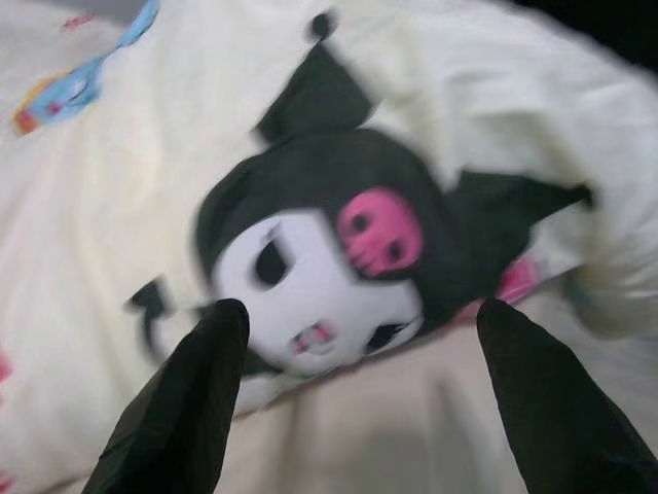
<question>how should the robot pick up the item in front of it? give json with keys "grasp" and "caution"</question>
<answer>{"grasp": "pinch a loose fold or edge of the cloth between the fingers", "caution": "close gently and lift slowly so it doesn't slip or snag"}</answer>
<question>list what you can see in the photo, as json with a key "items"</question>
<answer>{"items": ["white fabric with a cartoon print", "black and white cartoon character with a pink skull", "small blue printed design", "two black gripper fingers"]}</answer>
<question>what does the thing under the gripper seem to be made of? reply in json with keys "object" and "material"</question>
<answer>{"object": "white printed pillow or bedding", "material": "soft fabric"}</answer>
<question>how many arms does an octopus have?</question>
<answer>eight</answer>
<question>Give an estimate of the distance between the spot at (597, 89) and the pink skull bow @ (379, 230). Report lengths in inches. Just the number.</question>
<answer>4.8</answer>
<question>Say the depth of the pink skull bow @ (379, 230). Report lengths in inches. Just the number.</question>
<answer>7.5</answer>
